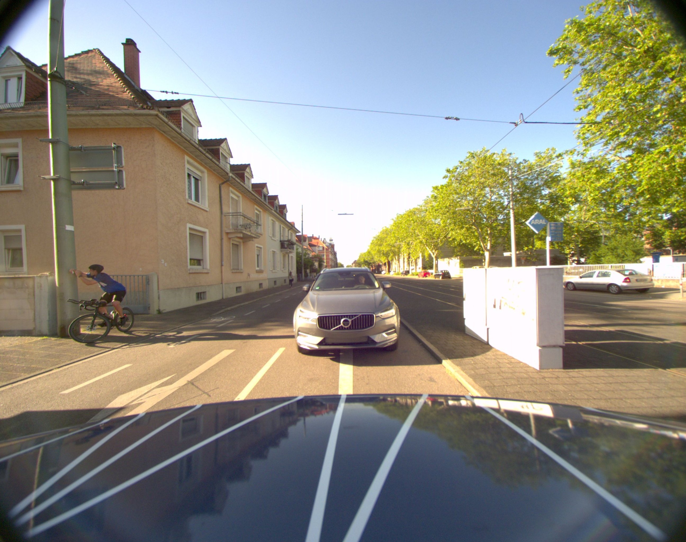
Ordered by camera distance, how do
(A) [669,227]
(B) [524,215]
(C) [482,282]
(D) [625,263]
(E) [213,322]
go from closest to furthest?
(C) [482,282]
(E) [213,322]
(D) [625,263]
(B) [524,215]
(A) [669,227]

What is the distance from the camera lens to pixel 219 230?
13.9 m

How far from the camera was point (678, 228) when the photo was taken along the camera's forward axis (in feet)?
132

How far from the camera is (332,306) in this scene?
440 cm

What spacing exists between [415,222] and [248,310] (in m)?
35.9

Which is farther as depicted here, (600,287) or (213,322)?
(600,287)

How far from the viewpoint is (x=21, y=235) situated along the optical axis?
30.3 feet

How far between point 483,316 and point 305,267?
3636 cm

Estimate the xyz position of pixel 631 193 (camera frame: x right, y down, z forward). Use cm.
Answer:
(1540, -433, 1294)

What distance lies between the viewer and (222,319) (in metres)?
9.25

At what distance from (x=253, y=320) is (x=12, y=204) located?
1031 cm

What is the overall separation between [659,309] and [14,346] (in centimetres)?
1883

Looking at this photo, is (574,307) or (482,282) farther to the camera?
(574,307)

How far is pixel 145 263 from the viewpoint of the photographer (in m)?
9.25

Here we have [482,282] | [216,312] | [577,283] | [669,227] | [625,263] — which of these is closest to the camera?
[482,282]

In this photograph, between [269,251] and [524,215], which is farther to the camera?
[524,215]

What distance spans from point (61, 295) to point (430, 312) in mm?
10307

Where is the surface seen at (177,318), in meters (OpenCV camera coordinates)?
(-6.39, 1.71, 9.23)

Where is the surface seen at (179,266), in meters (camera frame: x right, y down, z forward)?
(-7.20, -0.34, 10.48)

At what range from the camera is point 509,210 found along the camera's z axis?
99.0 feet

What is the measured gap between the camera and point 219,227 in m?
13.9

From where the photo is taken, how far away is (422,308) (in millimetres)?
9538

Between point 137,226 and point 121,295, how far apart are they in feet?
13.6
